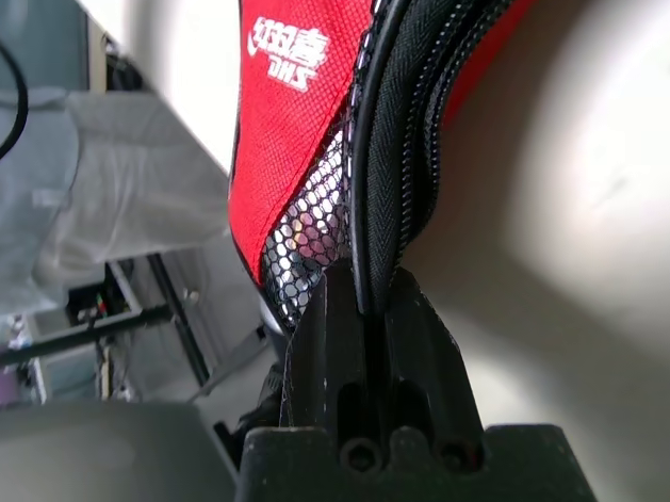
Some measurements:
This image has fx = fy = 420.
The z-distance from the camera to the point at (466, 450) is 2.5 inches.
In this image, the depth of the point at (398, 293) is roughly 4.1 inches.
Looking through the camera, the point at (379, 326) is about 4.0 inches away.
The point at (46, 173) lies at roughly 27.4 inches from the camera.
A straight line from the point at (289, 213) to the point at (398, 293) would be 1.8 inches long.
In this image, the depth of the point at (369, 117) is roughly 3.6 inches.
